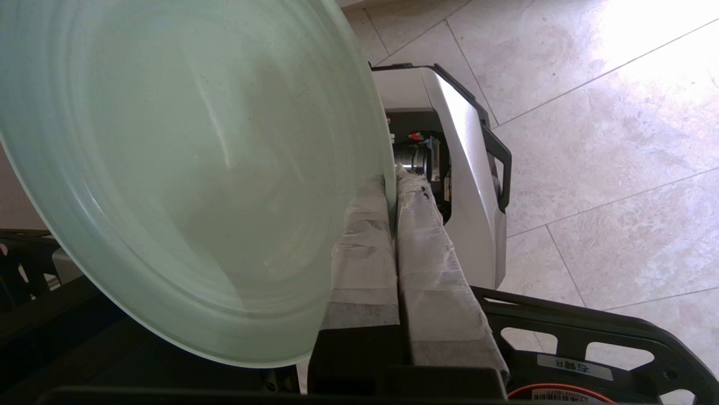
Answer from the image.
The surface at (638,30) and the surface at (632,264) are twenty-five inches apart.
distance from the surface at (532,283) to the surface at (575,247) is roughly seven inches
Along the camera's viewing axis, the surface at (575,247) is forty-two inches out.
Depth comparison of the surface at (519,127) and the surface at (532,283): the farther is the surface at (532,283).
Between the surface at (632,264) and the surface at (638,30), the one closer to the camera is the surface at (638,30).
